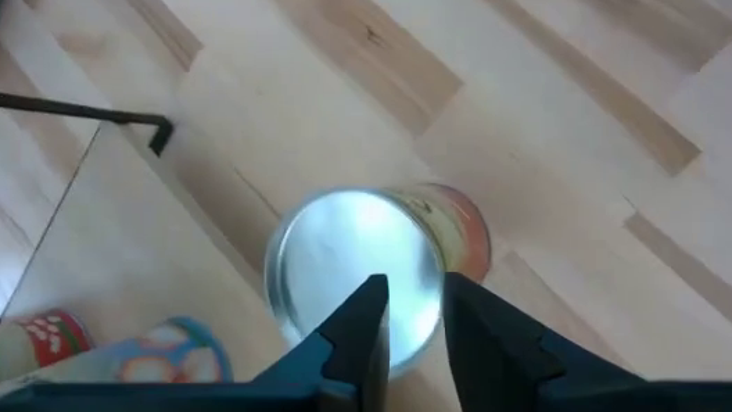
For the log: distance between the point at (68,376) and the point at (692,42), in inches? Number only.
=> 12.1
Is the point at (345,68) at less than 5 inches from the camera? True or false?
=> False
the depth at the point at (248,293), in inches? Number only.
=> 9.4
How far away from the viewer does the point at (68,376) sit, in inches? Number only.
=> 7.9
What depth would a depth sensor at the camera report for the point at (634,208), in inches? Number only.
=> 7.9
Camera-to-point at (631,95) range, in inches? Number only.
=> 7.8
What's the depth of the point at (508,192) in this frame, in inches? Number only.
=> 8.8
